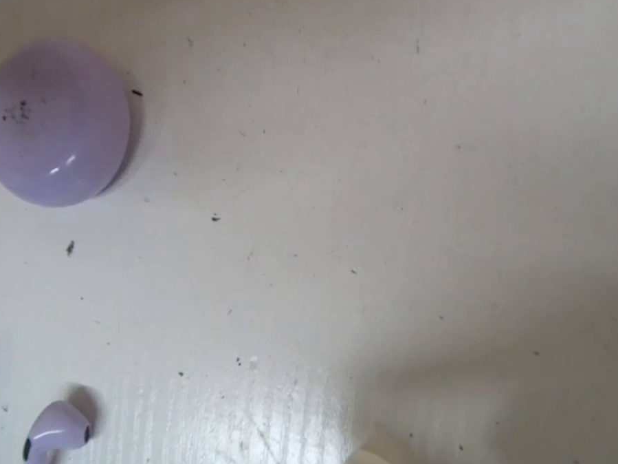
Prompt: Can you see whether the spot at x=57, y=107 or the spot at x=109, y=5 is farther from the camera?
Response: the spot at x=109, y=5

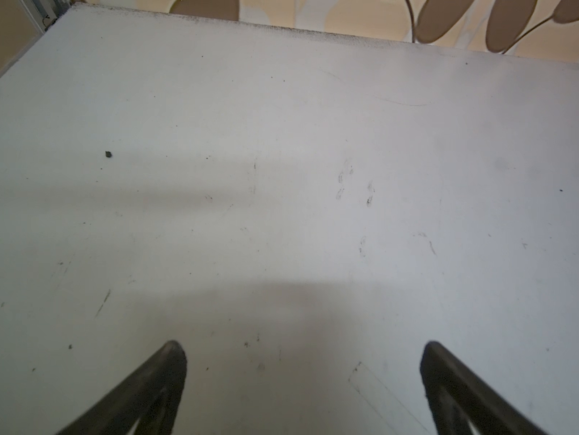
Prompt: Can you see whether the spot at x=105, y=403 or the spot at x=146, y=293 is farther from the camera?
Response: the spot at x=146, y=293

